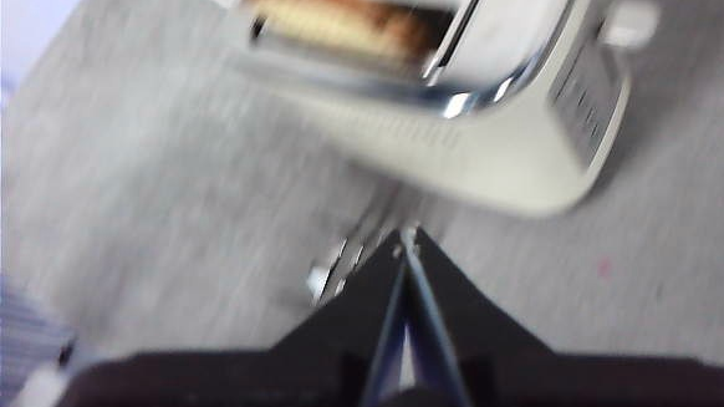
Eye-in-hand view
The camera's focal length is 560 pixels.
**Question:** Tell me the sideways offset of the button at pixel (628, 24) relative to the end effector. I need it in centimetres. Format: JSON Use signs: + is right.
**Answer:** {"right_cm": 12.5}

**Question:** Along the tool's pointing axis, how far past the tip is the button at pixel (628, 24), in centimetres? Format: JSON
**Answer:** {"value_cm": 21.6}

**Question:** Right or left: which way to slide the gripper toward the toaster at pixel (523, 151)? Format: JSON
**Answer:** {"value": "right"}

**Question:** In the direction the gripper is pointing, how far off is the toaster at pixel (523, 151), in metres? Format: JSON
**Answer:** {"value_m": 0.198}

